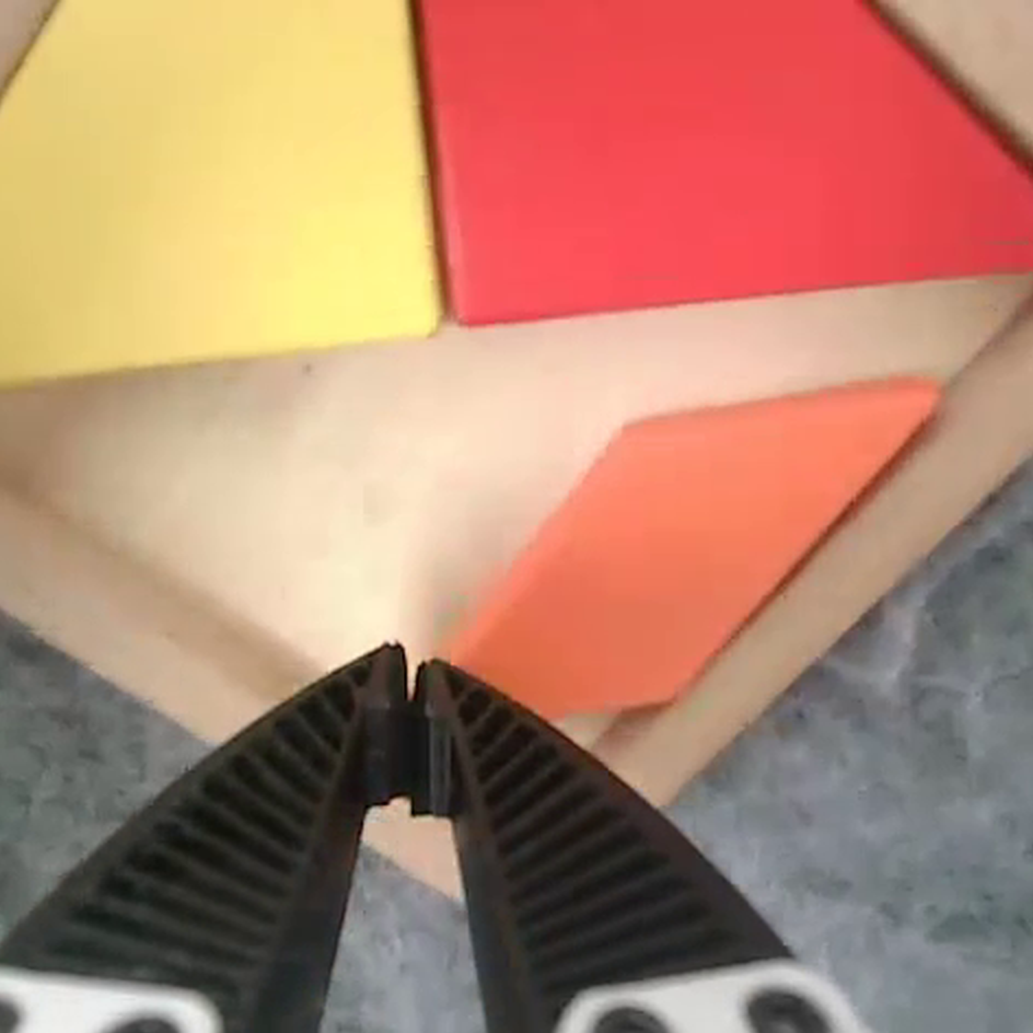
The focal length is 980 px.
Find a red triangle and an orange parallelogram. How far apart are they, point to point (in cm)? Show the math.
Red triangle: pixel (710, 154), depth ≈ 10.3 cm
Orange parallelogram: pixel (688, 537), depth ≈ 12.0 cm
Difference in the image plane ≈ 4.0 cm
Depth difference = 12.0 - 10.3 = 1.7 cm
Distance = √(difference in the image plane² + depth difference²) = √(4.0² + 1.7²) = 4.3 cm
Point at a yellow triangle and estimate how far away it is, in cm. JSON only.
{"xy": [187, 198], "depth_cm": 10.4}
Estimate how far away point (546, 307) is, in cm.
10.9
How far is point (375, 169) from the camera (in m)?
0.103
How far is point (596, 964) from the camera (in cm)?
8.1
